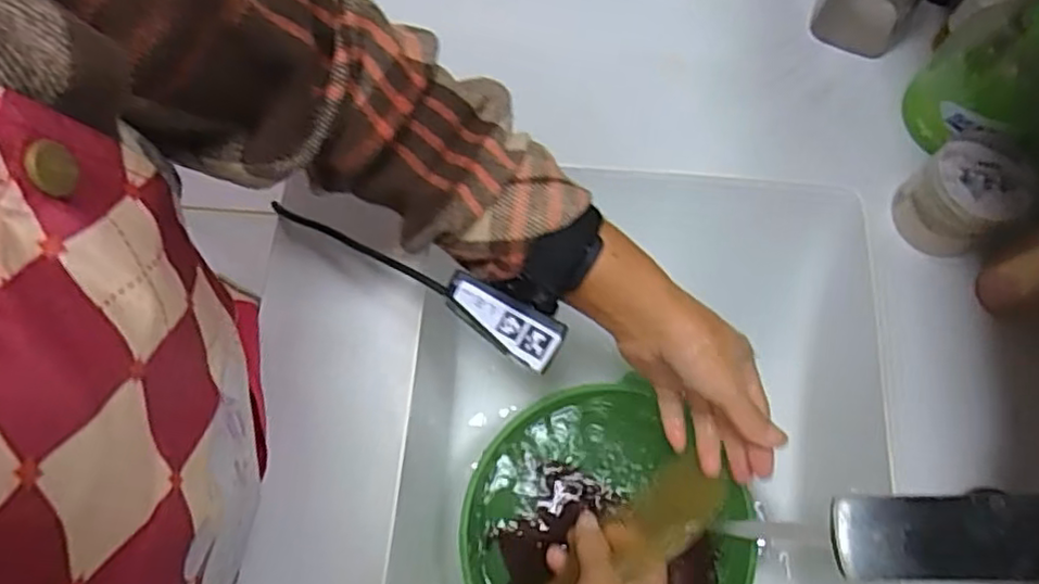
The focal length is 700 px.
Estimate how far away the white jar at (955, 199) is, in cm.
47.2
